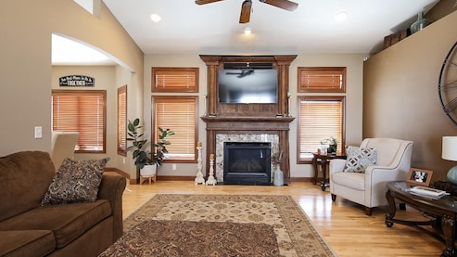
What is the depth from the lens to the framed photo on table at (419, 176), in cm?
286.0
